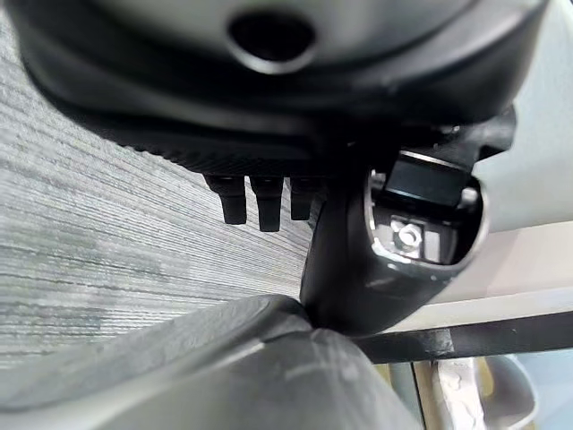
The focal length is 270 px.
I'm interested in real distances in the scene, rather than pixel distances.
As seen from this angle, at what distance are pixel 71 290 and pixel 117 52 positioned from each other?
265 millimetres

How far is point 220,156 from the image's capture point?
73 millimetres

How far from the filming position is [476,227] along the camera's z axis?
0.203 feet

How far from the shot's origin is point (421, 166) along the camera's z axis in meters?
0.061

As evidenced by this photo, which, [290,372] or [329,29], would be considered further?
[290,372]

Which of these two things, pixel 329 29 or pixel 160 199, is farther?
pixel 160 199

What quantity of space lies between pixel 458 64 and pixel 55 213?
1.012 feet

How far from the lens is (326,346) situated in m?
0.081

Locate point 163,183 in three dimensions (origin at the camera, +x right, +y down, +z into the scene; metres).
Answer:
(-0.165, -0.051, 0.329)

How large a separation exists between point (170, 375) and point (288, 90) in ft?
0.399

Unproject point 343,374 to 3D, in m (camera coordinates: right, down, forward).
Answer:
(0.012, 0.040, 0.073)

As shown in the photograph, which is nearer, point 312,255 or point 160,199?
point 312,255

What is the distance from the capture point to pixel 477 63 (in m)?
0.047

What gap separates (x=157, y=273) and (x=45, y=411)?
0.176 metres

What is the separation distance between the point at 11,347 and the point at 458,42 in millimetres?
306

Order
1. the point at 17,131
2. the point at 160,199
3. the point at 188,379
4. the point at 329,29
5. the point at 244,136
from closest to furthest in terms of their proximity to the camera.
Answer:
the point at 329,29, the point at 244,136, the point at 188,379, the point at 17,131, the point at 160,199

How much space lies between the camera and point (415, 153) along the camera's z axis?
60 millimetres

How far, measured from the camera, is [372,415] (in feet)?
0.224

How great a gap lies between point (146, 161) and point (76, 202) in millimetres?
88

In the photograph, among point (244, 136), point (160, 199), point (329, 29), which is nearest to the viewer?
point (329, 29)

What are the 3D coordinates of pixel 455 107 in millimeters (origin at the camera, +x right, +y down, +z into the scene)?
(31, -24, 55)

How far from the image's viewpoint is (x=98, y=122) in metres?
0.058

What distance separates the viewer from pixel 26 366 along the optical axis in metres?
0.174
